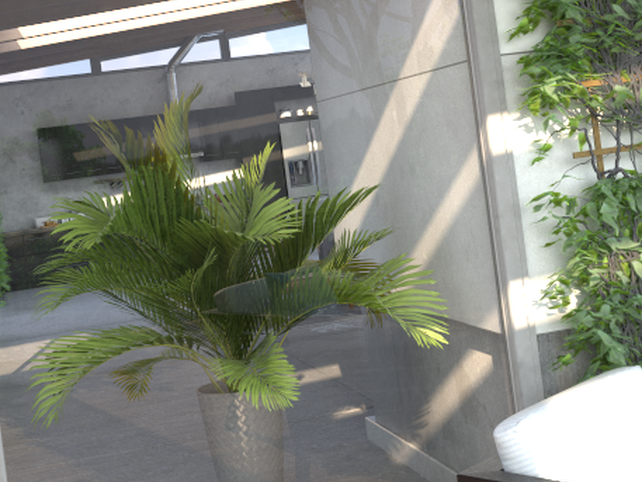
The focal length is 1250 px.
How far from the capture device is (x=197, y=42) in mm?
3888

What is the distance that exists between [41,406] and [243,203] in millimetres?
878

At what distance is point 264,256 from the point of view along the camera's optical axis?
3971 mm

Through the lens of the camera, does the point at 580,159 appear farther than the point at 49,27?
Yes

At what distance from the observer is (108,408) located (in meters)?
3.87

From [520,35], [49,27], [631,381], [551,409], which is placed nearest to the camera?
[551,409]

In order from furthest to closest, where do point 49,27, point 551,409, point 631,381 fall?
point 49,27, point 631,381, point 551,409

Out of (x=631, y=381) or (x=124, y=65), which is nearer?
(x=631, y=381)

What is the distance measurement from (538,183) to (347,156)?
664 mm

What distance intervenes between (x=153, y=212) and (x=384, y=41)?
936 mm

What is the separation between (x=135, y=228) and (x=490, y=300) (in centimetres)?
120

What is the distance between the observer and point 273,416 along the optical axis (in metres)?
4.00

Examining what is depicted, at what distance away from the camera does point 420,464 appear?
4.13 m

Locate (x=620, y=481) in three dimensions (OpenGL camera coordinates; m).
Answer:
(0.72, -0.58, -3.08)

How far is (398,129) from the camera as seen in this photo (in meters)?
4.07

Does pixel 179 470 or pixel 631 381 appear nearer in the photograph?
pixel 631 381

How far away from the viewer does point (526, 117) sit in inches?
164

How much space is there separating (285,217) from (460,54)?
31.5 inches

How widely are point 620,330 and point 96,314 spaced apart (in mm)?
1678

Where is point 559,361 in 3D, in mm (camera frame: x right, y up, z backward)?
(772, -388, -4078)

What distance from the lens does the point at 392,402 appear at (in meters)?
4.10

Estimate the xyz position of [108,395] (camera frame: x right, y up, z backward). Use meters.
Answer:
(-0.65, -0.47, -3.87)

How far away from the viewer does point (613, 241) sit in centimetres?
408
